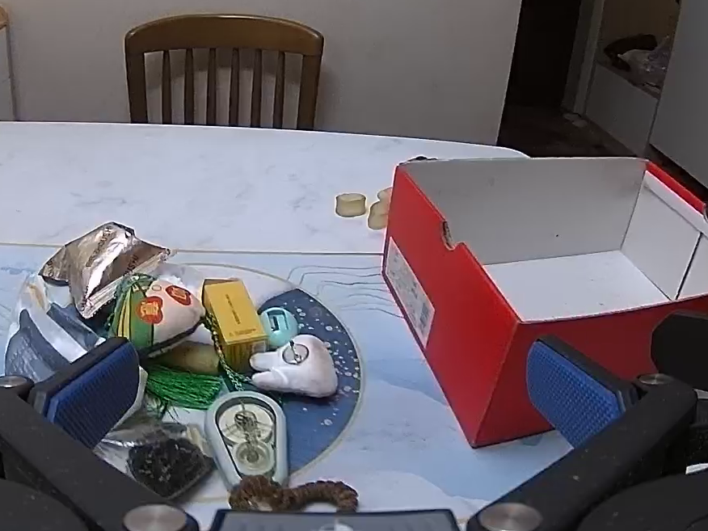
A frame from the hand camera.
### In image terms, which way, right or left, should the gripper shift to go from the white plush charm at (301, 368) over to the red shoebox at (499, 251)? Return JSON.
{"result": "right"}

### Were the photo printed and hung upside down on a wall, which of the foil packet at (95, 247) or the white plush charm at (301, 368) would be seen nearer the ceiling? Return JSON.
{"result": "the white plush charm"}

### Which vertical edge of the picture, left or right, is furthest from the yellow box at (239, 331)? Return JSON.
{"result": "right"}

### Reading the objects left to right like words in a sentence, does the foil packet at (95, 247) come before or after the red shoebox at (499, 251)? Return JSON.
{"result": "before"}

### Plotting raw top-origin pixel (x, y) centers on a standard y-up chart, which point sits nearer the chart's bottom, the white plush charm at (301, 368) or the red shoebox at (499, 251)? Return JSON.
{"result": "the red shoebox"}

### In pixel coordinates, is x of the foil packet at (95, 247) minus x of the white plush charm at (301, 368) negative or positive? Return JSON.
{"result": "negative"}

